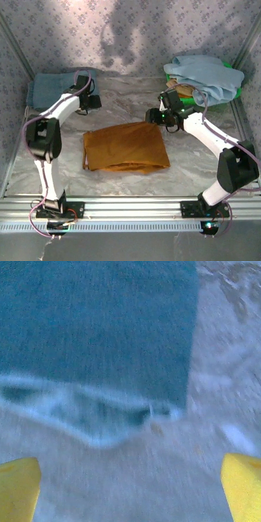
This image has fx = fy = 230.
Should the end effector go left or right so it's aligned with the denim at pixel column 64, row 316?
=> Left.
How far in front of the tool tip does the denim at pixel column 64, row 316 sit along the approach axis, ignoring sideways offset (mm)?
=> About 65mm.
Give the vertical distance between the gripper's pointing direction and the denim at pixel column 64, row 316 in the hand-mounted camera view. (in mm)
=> 48mm up.
